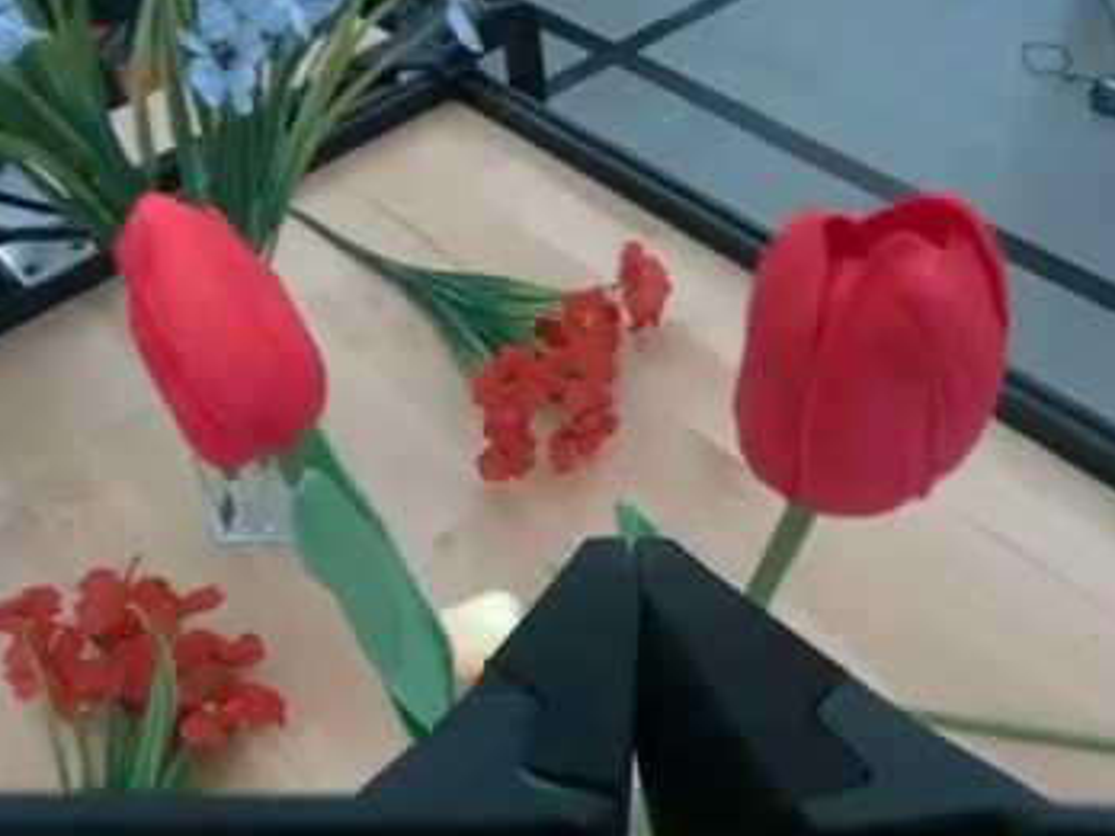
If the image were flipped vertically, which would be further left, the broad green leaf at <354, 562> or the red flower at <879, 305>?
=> the broad green leaf
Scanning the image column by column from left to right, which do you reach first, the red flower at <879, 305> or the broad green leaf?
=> the broad green leaf
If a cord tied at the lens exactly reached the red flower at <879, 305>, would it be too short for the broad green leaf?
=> yes
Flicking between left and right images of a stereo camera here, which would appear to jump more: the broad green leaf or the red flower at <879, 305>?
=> the red flower
